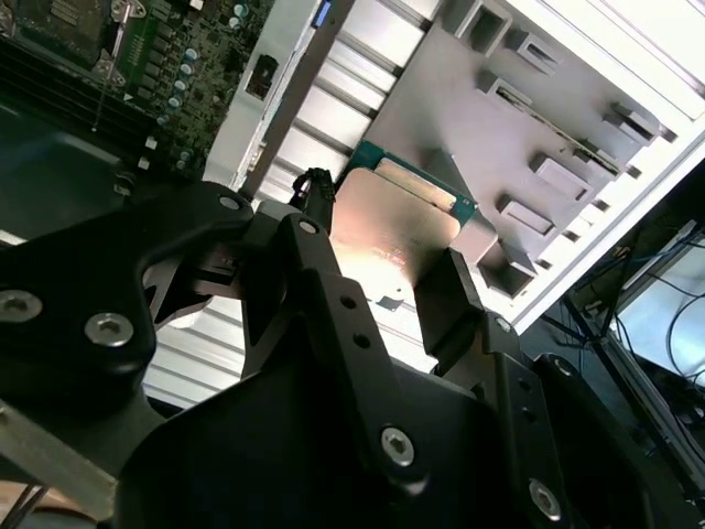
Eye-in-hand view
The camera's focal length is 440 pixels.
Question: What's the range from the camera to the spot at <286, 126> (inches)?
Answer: 14.3 inches

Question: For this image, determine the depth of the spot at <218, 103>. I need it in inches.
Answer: 13.8 inches

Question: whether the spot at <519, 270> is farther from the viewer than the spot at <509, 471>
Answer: yes

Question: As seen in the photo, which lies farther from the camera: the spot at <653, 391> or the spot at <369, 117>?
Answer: the spot at <653, 391>

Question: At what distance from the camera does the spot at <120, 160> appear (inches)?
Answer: 14.8 inches

